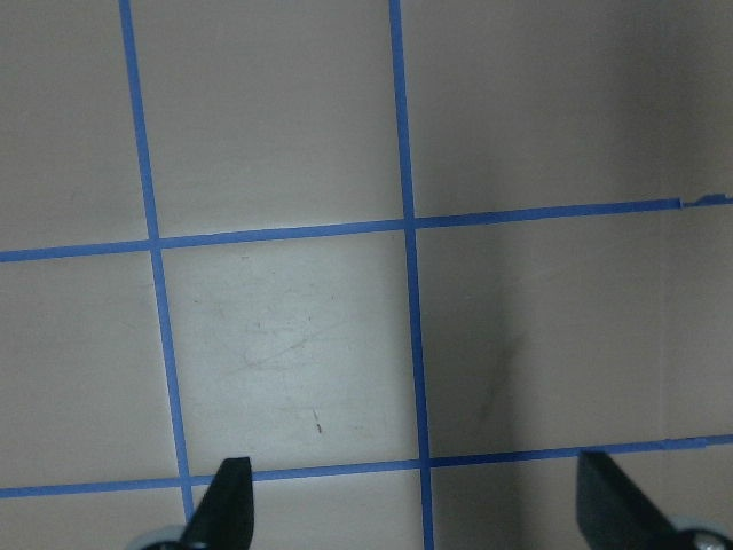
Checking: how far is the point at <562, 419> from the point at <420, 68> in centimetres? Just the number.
36.2
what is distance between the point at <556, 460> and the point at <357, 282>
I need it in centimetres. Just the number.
26.8
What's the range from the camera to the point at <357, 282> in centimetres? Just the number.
50.3
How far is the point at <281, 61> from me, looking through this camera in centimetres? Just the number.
47.3
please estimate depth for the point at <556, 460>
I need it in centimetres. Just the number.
53.2
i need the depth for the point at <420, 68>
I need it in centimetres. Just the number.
47.5
